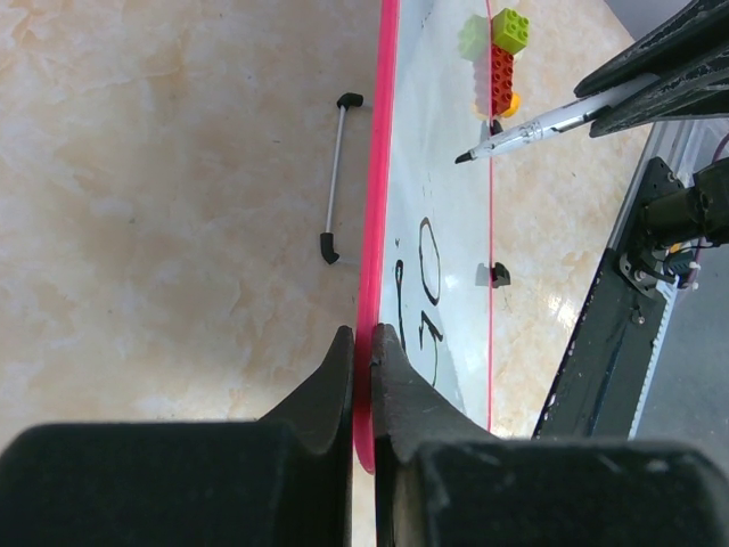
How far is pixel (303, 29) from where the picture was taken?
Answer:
43.2 cm
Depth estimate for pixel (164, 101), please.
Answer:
36.3 cm
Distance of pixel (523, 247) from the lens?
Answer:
51.7 cm
